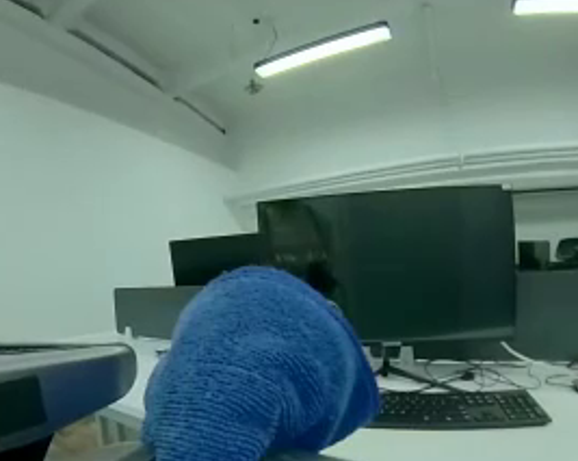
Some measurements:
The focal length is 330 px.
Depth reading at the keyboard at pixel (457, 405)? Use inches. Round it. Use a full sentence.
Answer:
The keyboard at pixel (457, 405) has a depth from the camera of 22 inches.
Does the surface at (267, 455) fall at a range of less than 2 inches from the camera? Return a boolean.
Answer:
False
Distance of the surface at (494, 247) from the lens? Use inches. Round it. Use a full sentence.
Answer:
From the lens, the surface at (494, 247) is about 29 inches away.
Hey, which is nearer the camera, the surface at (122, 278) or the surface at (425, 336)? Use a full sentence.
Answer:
For the surface at (122, 278) versus the surface at (425, 336), closer to the camera is the surface at (425, 336).
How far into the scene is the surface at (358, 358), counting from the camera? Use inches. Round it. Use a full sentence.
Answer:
Measured from the camera, the surface at (358, 358) is 5 inches away.
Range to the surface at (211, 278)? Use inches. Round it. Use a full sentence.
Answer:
The distance between the camera and the surface at (211, 278) comes out to 55 inches.
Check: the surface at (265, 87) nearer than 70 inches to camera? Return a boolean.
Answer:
False
